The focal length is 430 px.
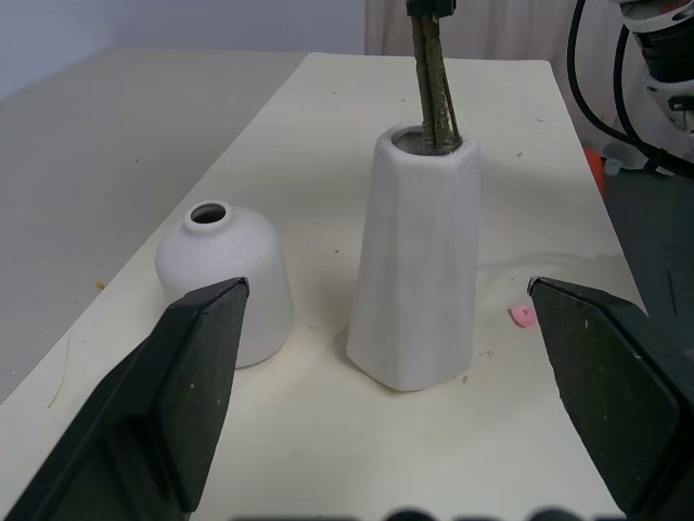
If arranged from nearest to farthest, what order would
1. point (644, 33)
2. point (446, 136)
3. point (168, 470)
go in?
point (168, 470), point (446, 136), point (644, 33)

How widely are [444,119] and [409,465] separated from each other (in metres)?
0.171

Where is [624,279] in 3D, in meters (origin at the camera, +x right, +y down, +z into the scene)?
(0.205, 0.012, 0.313)

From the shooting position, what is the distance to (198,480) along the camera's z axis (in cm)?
7.2

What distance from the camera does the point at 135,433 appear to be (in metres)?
0.059

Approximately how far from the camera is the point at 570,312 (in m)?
0.086

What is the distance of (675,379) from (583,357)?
20 millimetres

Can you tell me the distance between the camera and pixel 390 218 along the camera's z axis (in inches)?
7.50

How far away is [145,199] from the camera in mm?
409

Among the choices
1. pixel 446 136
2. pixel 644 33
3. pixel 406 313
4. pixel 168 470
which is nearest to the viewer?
pixel 168 470

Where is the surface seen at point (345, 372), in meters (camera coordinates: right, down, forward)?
(-0.001, 0.068, 0.264)

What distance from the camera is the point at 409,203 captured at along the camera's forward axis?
184 mm

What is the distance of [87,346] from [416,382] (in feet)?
0.708

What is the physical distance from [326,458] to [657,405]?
194 millimetres

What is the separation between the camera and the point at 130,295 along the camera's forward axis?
1.018 ft

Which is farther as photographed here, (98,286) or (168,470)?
(98,286)

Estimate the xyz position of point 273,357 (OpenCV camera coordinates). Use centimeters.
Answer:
(-4.7, 6.0, 27.3)

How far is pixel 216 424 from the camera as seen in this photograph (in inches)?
3.17

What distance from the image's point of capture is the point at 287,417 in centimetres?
24.5

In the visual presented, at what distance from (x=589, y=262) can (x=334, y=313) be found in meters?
0.203

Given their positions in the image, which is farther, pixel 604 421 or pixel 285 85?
pixel 285 85

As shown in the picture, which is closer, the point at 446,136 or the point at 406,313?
the point at 446,136

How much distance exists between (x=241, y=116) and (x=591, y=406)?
1.795 ft
